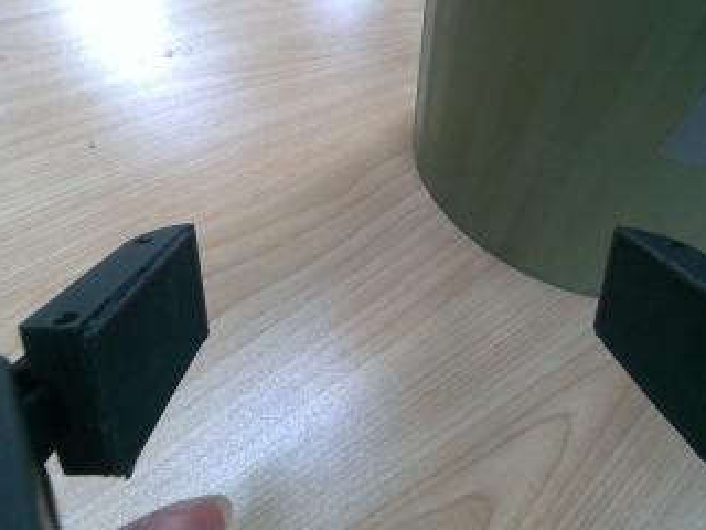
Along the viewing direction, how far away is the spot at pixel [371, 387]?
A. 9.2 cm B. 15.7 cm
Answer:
B
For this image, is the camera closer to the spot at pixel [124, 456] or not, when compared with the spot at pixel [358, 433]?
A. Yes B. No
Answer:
A
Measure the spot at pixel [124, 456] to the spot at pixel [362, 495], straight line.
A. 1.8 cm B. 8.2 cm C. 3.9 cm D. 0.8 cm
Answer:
B
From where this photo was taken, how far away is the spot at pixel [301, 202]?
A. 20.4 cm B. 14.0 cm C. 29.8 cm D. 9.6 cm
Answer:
A
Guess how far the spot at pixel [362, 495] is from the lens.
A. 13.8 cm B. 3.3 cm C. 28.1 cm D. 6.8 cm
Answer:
A
